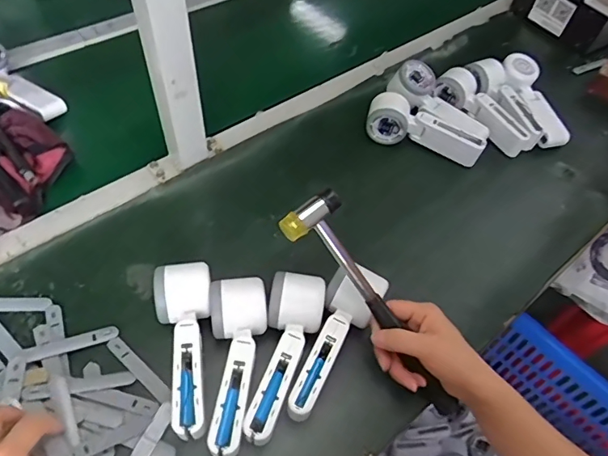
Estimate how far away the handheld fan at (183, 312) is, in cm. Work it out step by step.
Endpoints: (183, 263), (183, 441)
Physical size ≈ 17.2 cm
Size in the image = 441 - 263 = 178 px
Focal length ≈ 470 px
Depth = focal length × physical size / size in the image = 470 × 17.2 / 178 = 45.4 cm
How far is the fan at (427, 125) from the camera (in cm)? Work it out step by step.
Endpoints: (368, 110), (487, 141)
Physical size ≈ 17.9 cm
Size in the image = √((487 - 368)² + (141 - 110)²) = 123 px
Depth = focal length × physical size / size in the image = 470 × 17.9 / 123 = 68.4 cm
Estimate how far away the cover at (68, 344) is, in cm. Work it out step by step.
Endpoints: (22, 357), (119, 331)
Physical size ≈ 9.9 cm
Size in the image = √((119 - 22)² + (357 - 331)²) = 100 px
Depth = focal length × physical size / size in the image = 470 × 9.9 / 100 = 46.5 cm
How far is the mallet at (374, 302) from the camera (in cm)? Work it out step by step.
Endpoints: (315, 195), (445, 415)
Physical size ≈ 24.7 cm
Size in the image = √((445 - 315)² + (415 - 195)²) = 256 px
Depth = focal length × physical size / size in the image = 470 × 24.7 / 256 = 45.3 cm
